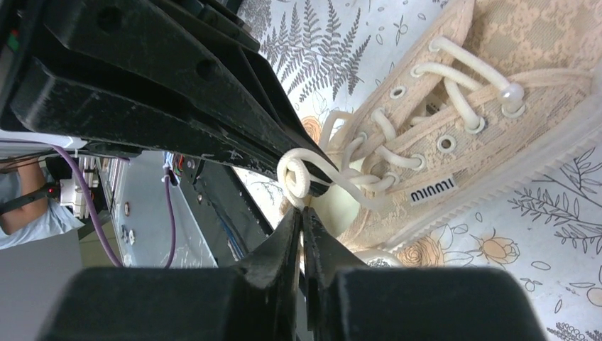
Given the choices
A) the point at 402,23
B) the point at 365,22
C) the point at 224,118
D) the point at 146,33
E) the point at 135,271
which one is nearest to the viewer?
the point at 135,271

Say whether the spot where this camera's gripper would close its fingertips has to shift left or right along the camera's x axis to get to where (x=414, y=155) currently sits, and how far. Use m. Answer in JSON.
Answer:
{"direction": "right", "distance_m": 0.057}

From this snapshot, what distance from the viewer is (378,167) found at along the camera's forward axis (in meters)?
0.165

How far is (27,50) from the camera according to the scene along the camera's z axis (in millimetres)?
87

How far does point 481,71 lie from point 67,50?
0.159m

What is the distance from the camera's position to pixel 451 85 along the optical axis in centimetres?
14.7

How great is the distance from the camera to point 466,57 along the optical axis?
0.141 metres

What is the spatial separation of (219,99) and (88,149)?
409mm

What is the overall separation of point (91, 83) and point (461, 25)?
16.0 cm

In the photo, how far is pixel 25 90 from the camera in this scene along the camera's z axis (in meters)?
0.090

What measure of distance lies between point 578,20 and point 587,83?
0.027 metres

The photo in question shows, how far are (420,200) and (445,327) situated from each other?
0.139m

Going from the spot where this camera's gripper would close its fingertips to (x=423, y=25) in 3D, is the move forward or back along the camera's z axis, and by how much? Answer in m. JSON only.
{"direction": "forward", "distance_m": 0.068}

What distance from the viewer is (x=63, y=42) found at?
0.083 metres

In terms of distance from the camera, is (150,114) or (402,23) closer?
(150,114)

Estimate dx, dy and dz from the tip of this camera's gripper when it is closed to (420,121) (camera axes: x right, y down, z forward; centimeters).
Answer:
(6.0, -4.5, 0.6)

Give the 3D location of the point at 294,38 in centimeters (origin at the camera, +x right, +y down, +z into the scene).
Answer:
(-1.0, -14.0, 31.8)

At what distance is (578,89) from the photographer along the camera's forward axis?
125 mm

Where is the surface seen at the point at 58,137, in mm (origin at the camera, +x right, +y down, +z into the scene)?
(-309, -46, 382)

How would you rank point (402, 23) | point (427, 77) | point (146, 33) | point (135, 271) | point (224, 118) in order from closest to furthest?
1. point (135, 271)
2. point (146, 33)
3. point (224, 118)
4. point (427, 77)
5. point (402, 23)

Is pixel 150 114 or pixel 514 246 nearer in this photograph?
pixel 150 114

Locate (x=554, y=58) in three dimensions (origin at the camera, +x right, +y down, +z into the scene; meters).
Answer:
(0.115, -0.053, 0.139)

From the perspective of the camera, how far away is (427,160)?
15.4 cm

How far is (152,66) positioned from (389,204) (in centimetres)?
12.9

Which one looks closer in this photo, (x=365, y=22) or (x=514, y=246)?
(x=514, y=246)

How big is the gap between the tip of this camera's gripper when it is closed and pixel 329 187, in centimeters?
2.5

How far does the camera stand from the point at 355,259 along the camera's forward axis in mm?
81
